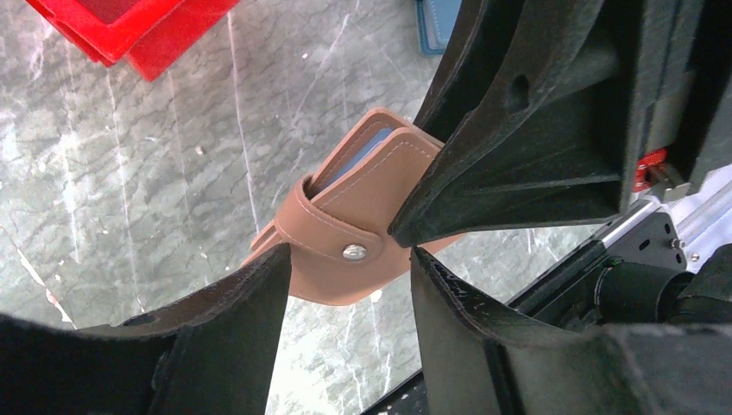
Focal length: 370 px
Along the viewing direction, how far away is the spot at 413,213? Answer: 13.3cm
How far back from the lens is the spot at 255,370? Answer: 10.1cm
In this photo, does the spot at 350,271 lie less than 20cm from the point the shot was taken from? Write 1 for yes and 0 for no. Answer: 1
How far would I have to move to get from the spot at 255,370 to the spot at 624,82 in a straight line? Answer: 11.6cm
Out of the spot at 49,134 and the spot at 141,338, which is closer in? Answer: the spot at 141,338
